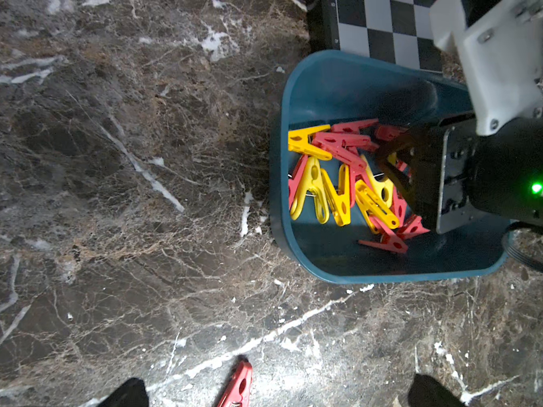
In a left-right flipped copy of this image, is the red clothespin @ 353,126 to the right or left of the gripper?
Left
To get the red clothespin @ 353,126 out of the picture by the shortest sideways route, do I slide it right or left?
Right
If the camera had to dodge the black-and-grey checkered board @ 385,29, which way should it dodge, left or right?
Left
